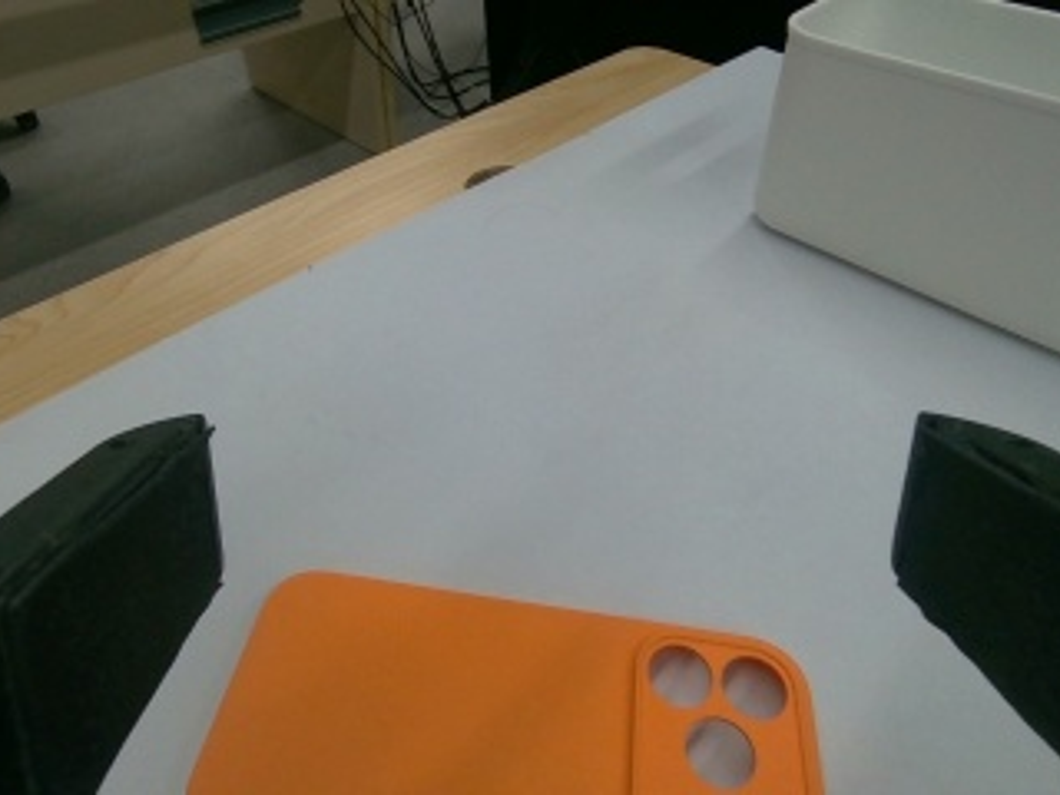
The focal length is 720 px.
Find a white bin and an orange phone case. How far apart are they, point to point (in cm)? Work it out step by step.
White bin: pixel (975, 150), depth ≈ 27.2 cm
Orange phone case: pixel (415, 687), depth ≈ 18.9 cm
Difference across the image ≈ 26.7 cm
Depth difference = 27.2 − 18.9 = 8.3 cm
Straight-line distance = √(difference across the image² + depth difference²) = √(26.7² + 8.3²) = 28.0 cm
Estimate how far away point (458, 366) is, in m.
0.292
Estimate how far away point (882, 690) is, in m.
0.199
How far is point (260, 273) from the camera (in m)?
0.372
